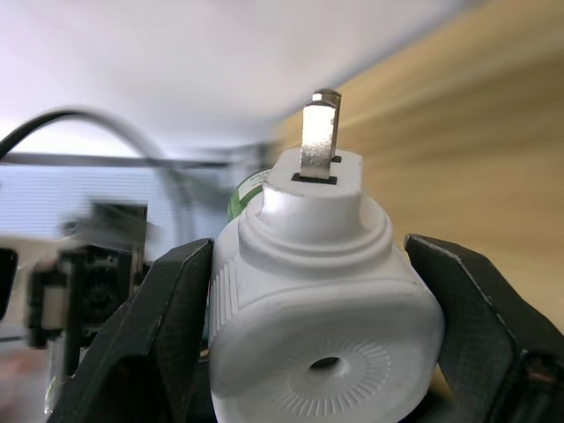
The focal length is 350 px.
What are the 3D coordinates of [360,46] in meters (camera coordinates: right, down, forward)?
(0.080, -0.169, 0.348)

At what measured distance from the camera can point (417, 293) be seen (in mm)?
73

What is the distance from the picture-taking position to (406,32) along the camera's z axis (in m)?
0.31

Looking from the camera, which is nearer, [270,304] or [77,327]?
[270,304]

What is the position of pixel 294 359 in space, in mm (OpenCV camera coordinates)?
(3, 33, 76)

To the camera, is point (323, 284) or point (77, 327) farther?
point (77, 327)

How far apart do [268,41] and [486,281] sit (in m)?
0.35

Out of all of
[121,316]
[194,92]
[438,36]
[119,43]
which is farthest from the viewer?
[194,92]

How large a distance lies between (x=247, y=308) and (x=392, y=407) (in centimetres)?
5.2

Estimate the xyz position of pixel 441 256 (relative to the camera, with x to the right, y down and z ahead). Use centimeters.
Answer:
(3.9, 1.1, 8.3)

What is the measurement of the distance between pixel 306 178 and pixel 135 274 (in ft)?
0.41

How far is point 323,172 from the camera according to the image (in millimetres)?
79

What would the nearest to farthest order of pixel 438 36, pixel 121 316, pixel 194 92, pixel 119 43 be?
pixel 121 316, pixel 438 36, pixel 119 43, pixel 194 92

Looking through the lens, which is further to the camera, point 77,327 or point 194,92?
point 194,92

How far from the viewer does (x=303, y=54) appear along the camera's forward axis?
0.38m

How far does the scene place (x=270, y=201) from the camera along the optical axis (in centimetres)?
7.7

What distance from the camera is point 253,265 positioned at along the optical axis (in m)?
0.08

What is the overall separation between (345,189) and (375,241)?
0.01m

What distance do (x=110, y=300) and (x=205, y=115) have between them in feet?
1.92

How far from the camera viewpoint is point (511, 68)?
0.23 m

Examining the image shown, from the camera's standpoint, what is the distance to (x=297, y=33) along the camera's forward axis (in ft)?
1.09

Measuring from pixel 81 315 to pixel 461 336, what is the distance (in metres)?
0.16

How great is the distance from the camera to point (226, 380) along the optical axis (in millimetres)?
74
